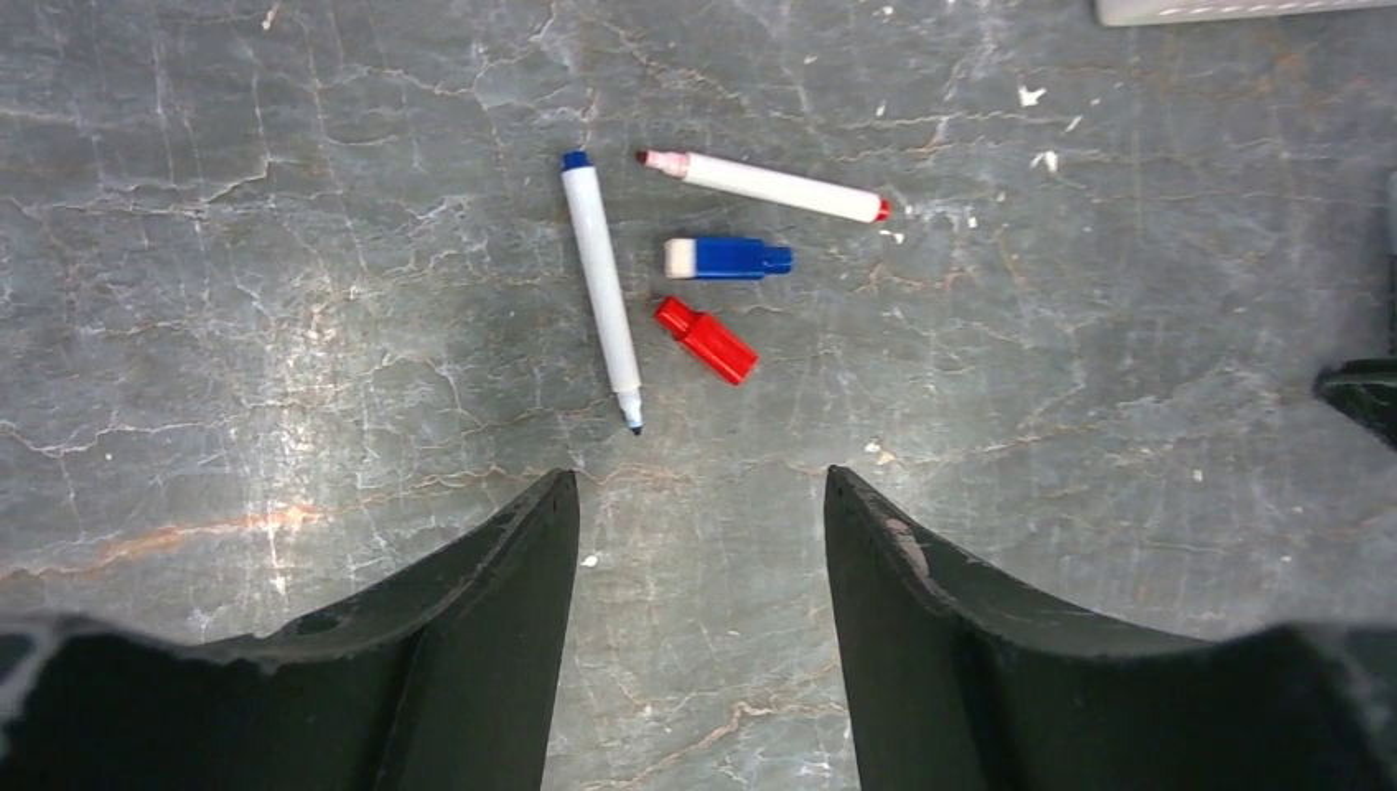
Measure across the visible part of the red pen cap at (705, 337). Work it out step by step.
Physical span ≈ 3.4 cm
Endpoints: (663, 304), (748, 372)
Span in pixels = √((748 − 663)² + (372 − 304)²) = 109 px
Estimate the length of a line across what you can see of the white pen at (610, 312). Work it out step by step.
Physical span ≈ 8.6 cm
Endpoints: (573, 151), (639, 434)
Span in pixels = √((639 − 573)² + (434 − 151)²) = 291 px
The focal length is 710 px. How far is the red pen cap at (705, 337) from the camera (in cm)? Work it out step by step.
Depth = focal length × physical span ÷ span in pixels = 710 × 3.4 ÷ 109 = 22.1 cm
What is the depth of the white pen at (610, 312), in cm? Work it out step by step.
Depth = focal length × physical span ÷ span in pixels = 710 × 8.6 ÷ 291 = 21.0 cm
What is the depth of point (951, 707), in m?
0.070
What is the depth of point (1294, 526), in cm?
33.8
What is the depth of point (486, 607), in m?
0.084
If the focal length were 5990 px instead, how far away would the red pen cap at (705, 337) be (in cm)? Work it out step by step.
Depth = focal length × physical span ÷ span in pixels = 5990 × 3.4 ÷ 109 = 186.8 cm
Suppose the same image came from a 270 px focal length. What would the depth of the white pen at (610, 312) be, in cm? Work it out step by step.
Depth = focal length × physical span ÷ span in pixels = 270 × 8.6 ÷ 291 = 8.0 cm
